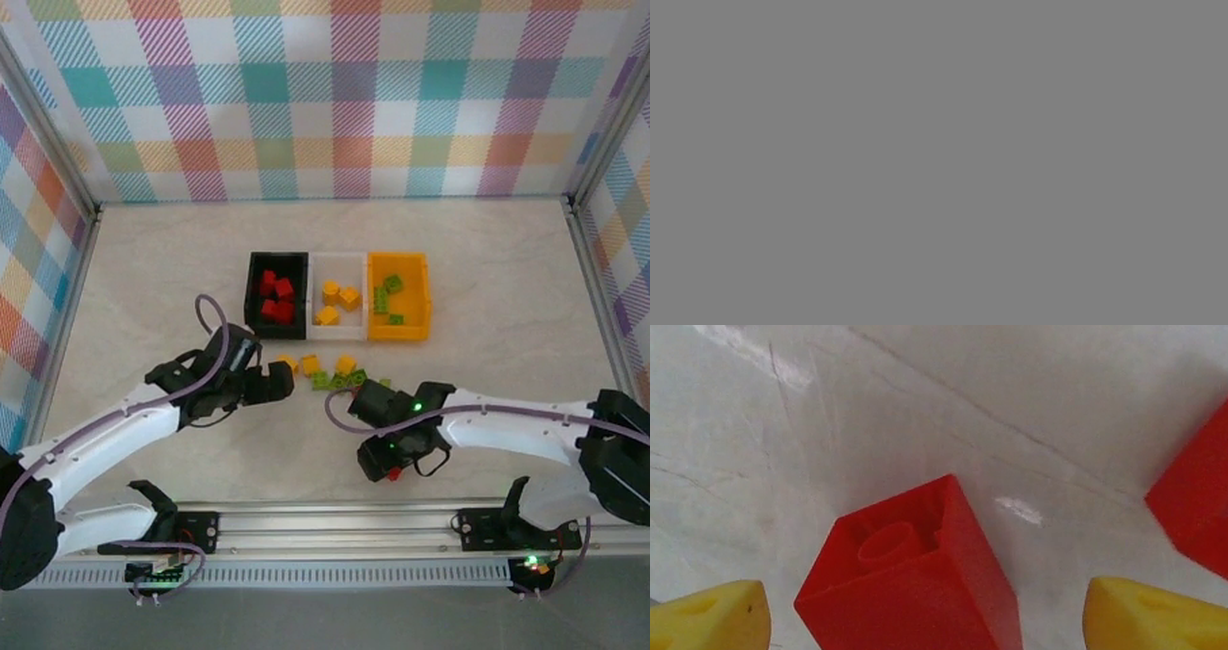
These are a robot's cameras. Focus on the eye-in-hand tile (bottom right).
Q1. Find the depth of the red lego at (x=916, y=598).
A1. About 9.0 cm.

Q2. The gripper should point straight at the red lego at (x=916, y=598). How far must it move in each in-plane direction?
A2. Left 0.1 cm, up 0.3 cm.

